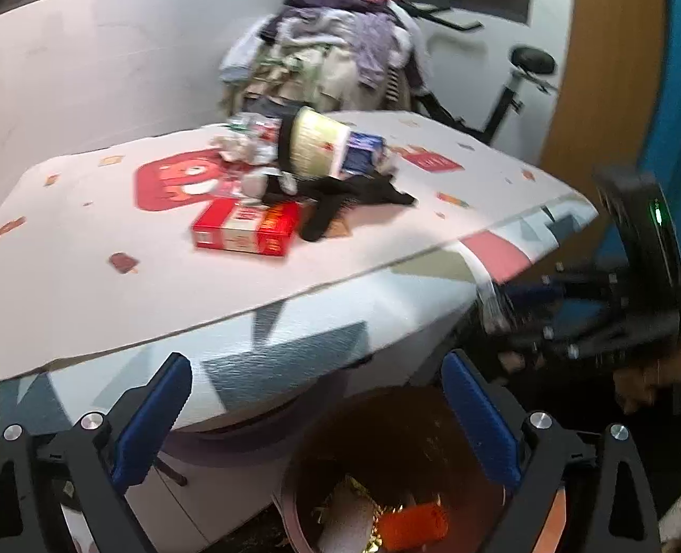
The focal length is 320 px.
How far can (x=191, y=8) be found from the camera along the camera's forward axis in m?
0.79

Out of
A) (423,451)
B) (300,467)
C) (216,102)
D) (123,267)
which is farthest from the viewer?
(216,102)

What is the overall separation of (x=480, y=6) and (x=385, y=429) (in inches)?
71.97

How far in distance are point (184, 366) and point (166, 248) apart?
203 mm

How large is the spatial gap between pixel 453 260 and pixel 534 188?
12.90 inches

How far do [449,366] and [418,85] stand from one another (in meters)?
1.19

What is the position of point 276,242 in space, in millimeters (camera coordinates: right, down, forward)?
(-52, -28, 263)

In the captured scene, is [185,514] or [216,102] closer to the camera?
[185,514]

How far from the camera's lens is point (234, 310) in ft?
0.74

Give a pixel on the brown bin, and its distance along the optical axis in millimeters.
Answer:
[400,502], 439 millimeters

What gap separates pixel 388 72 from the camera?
3.045 ft

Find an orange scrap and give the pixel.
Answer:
(414, 525)

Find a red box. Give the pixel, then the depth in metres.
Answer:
[245, 228], 0.258 metres

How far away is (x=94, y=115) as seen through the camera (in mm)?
785

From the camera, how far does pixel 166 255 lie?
0.26m

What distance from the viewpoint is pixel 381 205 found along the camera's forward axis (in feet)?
1.19

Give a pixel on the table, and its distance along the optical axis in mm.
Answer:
(80,281), 217 mm

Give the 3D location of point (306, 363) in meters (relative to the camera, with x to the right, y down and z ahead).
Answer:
(-0.022, 0.058, 0.210)

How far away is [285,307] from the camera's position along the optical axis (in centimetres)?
23.7

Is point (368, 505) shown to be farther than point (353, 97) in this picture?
No

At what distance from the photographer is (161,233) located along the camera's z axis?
282mm
